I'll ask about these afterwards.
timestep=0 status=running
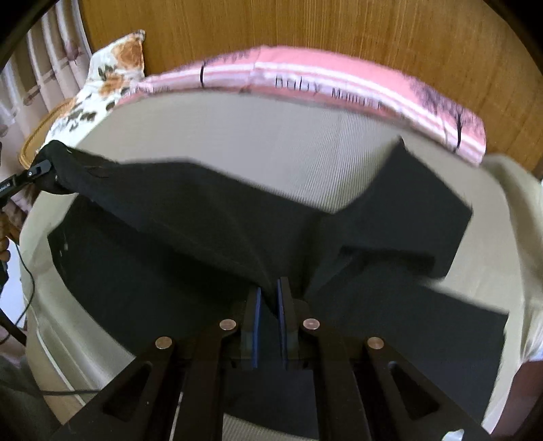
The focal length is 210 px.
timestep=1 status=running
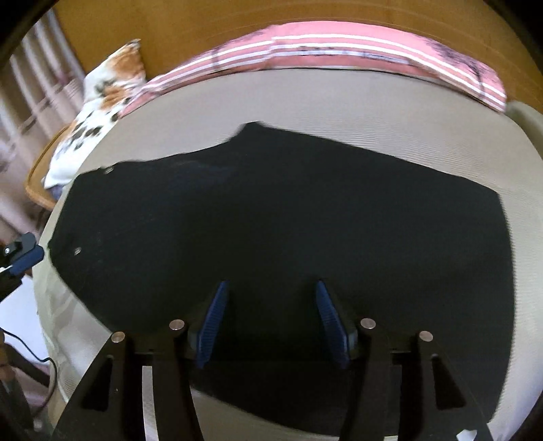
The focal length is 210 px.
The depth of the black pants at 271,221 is 6 inches.
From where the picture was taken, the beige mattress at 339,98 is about 10 inches away.
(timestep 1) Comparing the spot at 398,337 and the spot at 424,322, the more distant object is the spot at 424,322.
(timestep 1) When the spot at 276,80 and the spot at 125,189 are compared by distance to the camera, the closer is the spot at 125,189.
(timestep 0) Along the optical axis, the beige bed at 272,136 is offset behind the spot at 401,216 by 4 inches.
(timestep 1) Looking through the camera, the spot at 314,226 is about 6 inches away.
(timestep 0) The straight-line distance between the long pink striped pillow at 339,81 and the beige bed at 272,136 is 7 inches.
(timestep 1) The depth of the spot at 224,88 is 13 inches.
